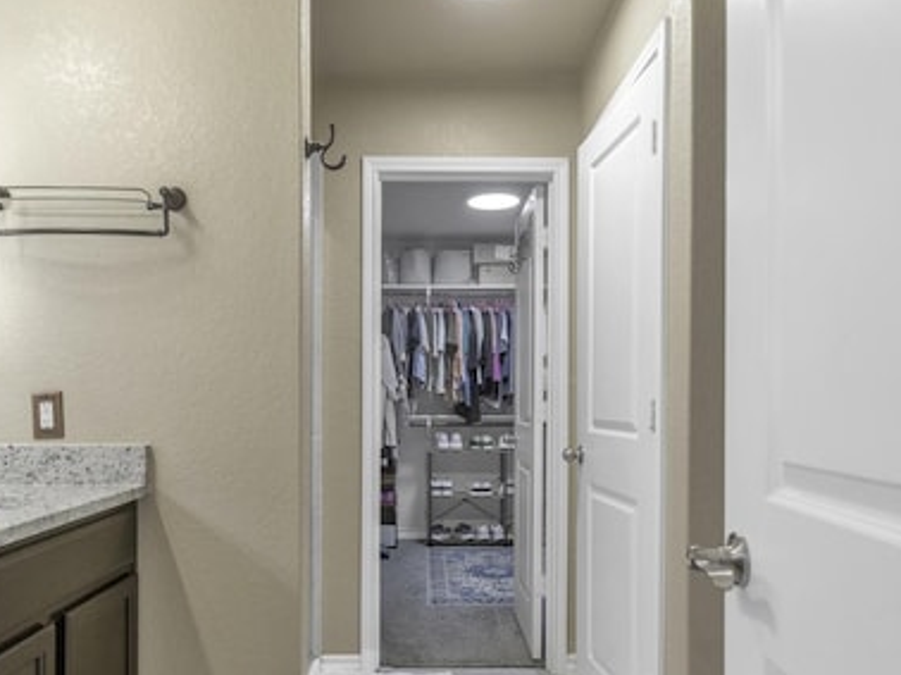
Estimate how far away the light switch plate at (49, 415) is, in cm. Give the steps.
Edges: (47, 392), (47, 439)
Actual span ≈ 12.5 cm
Span in the image = 439 - 392 = 47 px
Focal length ≈ 710 px
Distance = focal length × actual span / span in the image = 710 × 12.5 / 47 = 188.8 cm
